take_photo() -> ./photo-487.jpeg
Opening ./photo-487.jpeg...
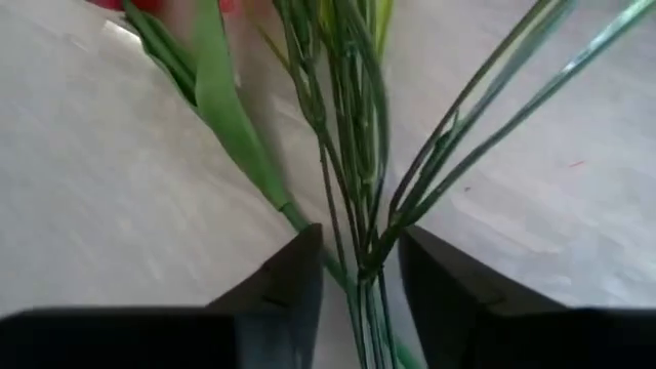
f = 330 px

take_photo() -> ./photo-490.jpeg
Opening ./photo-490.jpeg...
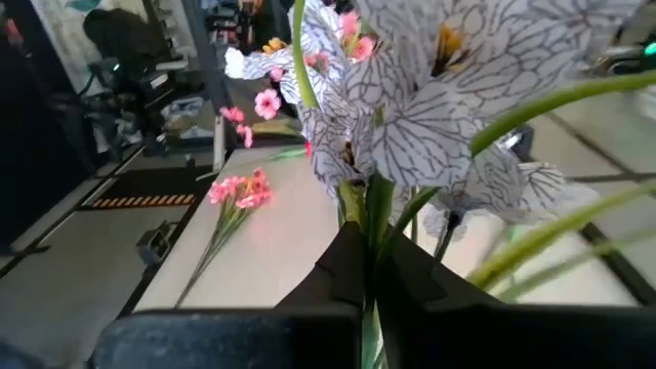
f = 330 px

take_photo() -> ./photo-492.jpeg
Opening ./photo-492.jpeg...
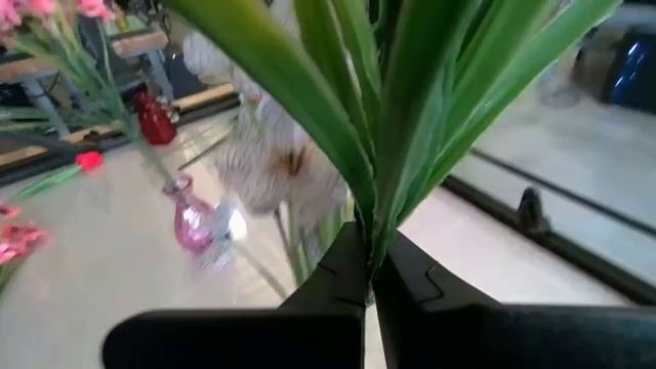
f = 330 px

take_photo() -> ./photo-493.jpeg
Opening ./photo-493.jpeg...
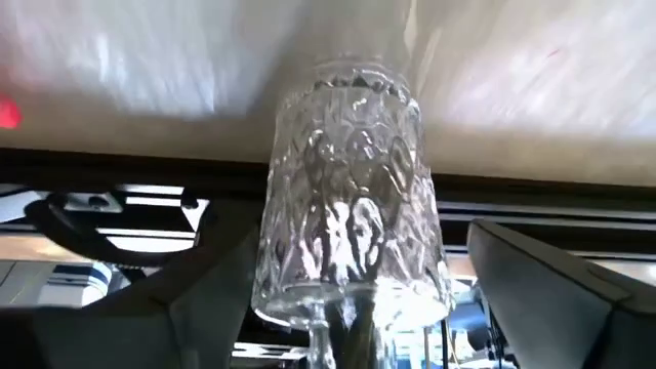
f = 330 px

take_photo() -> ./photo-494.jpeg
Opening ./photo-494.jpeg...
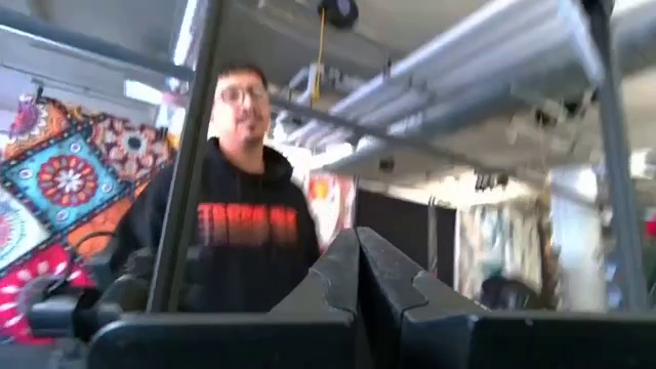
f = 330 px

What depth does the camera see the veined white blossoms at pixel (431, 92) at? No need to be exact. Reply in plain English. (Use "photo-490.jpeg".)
The veined white blossoms at pixel (431, 92) has a depth from the camera of 7cm.
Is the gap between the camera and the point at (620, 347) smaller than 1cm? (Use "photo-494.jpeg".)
No.
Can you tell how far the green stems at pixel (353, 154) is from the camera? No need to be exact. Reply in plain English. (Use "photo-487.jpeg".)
The estimated depth of the green stems at pixel (353, 154) from the camera is 11cm.
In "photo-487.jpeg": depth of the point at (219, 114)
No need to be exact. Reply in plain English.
The camera sees the point at (219, 114) at a depth of 12cm.
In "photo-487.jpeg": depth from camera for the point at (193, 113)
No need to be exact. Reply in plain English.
The estimated depth of the point at (193, 113) from the camera is 13cm.
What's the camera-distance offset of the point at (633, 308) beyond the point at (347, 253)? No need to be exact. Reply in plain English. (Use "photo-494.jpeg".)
Compared with the point at (347, 253), the point at (633, 308) is farther from the lens by 58cm.
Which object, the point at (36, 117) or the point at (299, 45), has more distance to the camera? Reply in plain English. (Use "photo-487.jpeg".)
Of the two, the point at (36, 117) and the point at (299, 45), the farther is the point at (36, 117).
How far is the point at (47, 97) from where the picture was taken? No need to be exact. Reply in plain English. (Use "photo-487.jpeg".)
The camera is separated from the point at (47, 97) by 15cm.
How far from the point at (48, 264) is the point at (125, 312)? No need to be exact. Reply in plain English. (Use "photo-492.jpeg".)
The real-world distance between the point at (125, 312) and the point at (48, 264) is approximately 18cm.
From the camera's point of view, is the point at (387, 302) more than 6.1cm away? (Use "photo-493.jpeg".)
Yes.
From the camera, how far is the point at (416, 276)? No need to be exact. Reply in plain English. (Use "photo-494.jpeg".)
The point at (416, 276) lies at roughly 7cm from the camera.
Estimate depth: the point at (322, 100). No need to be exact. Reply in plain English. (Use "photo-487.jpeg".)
The z-distance from the camera to the point at (322, 100) is 12cm.
